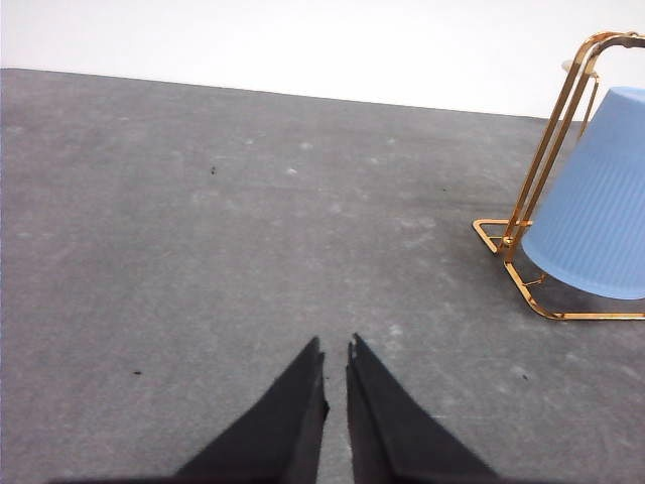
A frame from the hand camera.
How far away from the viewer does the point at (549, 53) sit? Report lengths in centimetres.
68.5 centimetres
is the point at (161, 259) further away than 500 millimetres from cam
No
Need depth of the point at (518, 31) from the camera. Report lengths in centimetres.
66.5 centimetres
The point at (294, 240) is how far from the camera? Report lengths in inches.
14.4 inches
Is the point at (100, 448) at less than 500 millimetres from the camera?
Yes
